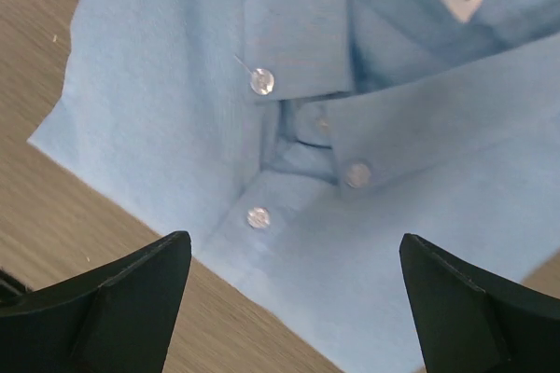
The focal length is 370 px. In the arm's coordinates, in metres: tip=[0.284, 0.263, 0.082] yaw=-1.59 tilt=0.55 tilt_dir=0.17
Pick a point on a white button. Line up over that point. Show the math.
White button: pixel (256, 223)
Going straight down, the gripper lands at: (304, 206)
Error right in the image: about -0.025 m
Error up in the image: about -0.010 m
Image right, in the arm's axes = (cos(yaw), sin(yaw)) = (cos(-1.59), sin(-1.59)) = (-0.019, -1.000)
Image up, in the arm's axes = (-sin(yaw), cos(yaw)) = (1.000, -0.019)
Move = error right * image right + error up * image up = -0.025 * (-0.019, -1.000) + (-0.010) * (1.000, -0.019) = (-0.010, 0.025) m
Target = tip + move = (0.284, 0.263) + (-0.010, 0.025) = (0.274, 0.288) m
Distance to move = sqrt((-0.010)^2 + 0.025^2) = 0.027 m
Lined up already (within 0.02 m)? 0.027 >= 0.02, so no
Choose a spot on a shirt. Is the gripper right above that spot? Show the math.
Shirt: pixel (417, 99)
Going straight down, the gripper lands at: (304, 206)
Error right in the image: about 0.051 m
Error up in the image: about 0.055 m
Image right, in the arm's axes = (cos(yaw), sin(yaw)) = (cos(-1.59), sin(-1.59)) = (-0.019, -1.000)
Image up, in the arm's axes = (-sin(yaw), cos(yaw)) = (1.000, -0.019)
Move = error right * image right + error up * image up = 0.051 * (-0.019, -1.000) + 0.055 * (1.000, -0.019) = (0.054, -0.052) m
Target = tip + move = (0.284, 0.263) + (0.054, -0.052) = (0.338, 0.211) m
Distance to move = sqrt(0.054^2 + (-0.052)^2) = 0.075 m
Lined up (within 0.02 m)? 0.075 >= 0.02, so no
